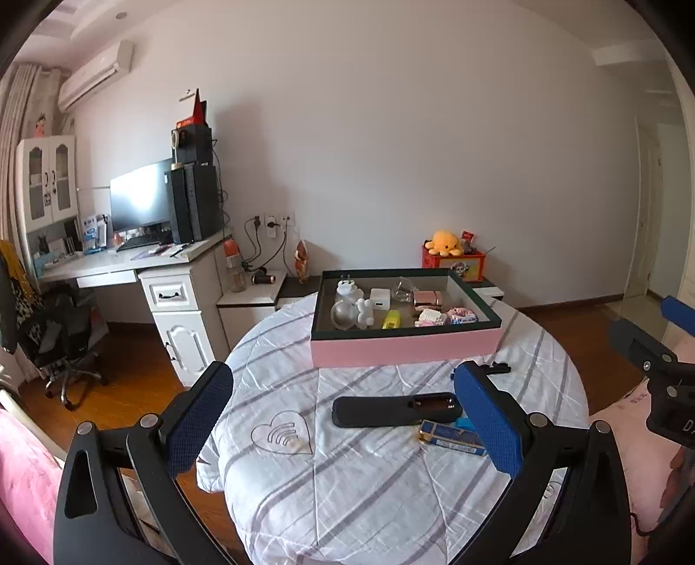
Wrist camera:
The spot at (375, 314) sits 47.7 cm from the camera.
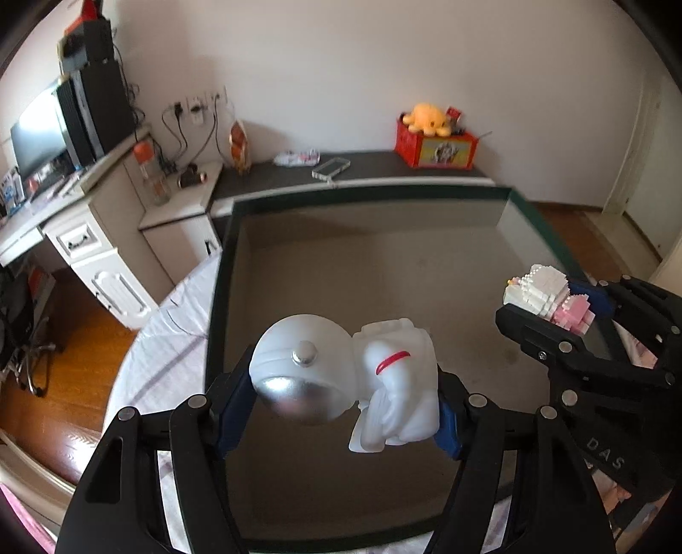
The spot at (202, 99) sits 75.6 cm from the camera.
